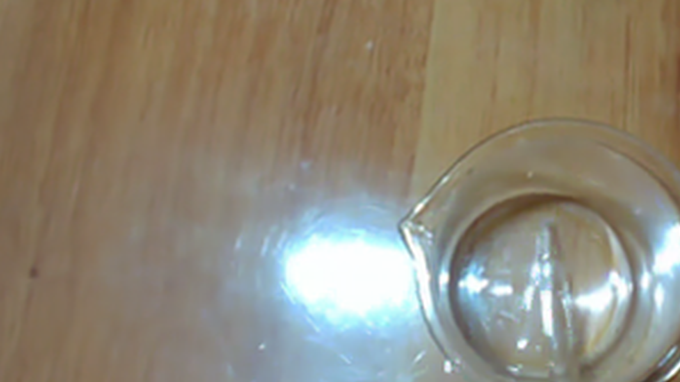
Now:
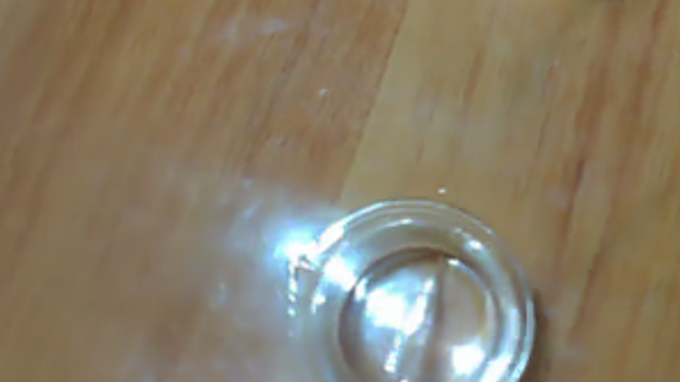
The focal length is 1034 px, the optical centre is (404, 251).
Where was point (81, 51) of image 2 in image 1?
[89, 59]
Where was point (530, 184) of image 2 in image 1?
[628, 97]
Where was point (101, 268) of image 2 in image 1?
[167, 296]
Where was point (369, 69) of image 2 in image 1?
[418, 9]
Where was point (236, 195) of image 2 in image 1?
[300, 182]
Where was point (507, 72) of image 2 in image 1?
out of view
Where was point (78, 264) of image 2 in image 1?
[140, 297]
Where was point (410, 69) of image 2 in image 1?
out of view
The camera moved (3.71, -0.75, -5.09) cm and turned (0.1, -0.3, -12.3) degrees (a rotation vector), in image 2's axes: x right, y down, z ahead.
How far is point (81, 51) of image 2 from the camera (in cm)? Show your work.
Same point in image 1: (89, 59)
Lens distortion: small
With the camera's turn undone = (89, 59) rotated by (-0.1, 0.3, 12.3) degrees = (143, -1)
Shift in x = 143 - 81 = 62 px
Pixels from centre = 143 - 404 = -261 px
Depth = (focal length * move right - pixels from centre * move ahead) / shift = (1034 * 3.71 - (-261) * (-5.09)) / 62 = (3836.14 - 1328.49) / 62 = 2507.65 / 62 = 40.4 cm
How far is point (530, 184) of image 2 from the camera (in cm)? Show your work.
Same point in image 1: (628, 97)
Lens distortion: small
With the camera's turn undone = (628, 97) rotated by (-0.1, 0.3, 12.3) degrees = (661, 151)
Shift in x = 661 - 530 = 131 px
Pixels from centre = 661 - 404 = 257 px
Depth = (focal length * move right - pixels from centre * move ahead) / shift = (1034 * 3.71 - 257 * (-5.09)) / 131 = (3836.14 - (-1308.13)) / 131 = 5144.27 / 131 = 39.3 cm
